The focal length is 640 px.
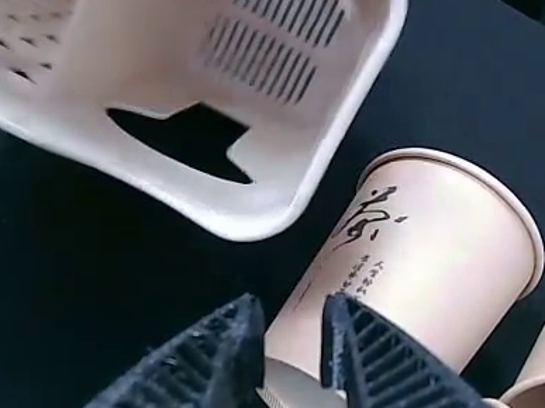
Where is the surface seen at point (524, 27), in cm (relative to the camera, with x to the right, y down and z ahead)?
(15.6, -11.0, 39.2)

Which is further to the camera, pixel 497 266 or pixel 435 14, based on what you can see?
pixel 435 14

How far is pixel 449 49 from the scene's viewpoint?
364 millimetres

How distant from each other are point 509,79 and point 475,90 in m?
0.027

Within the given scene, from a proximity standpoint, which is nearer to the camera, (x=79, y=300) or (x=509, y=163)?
(x=79, y=300)

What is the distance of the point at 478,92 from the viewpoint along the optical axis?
0.347 m

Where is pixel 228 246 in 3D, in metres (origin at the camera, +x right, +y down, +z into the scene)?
(-0.017, 0.017, 0.257)

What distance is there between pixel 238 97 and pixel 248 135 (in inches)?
0.72

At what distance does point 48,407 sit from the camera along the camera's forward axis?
21.1 cm

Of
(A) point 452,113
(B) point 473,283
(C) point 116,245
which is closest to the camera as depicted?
(B) point 473,283

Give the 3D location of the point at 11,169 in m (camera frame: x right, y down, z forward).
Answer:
(-0.102, -0.013, 0.260)

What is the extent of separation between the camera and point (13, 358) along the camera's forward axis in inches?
8.56

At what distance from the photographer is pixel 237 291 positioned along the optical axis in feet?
0.805

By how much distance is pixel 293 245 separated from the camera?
0.263m

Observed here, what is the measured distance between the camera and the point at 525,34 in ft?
1.275

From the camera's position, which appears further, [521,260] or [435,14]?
[435,14]

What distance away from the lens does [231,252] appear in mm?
256

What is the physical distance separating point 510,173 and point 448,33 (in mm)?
105

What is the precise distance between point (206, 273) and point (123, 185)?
5.3 centimetres

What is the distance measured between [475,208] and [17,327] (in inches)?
6.18

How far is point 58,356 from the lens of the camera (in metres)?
0.221

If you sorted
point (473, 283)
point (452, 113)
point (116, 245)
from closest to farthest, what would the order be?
point (473, 283) < point (116, 245) < point (452, 113)

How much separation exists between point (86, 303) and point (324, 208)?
105 mm
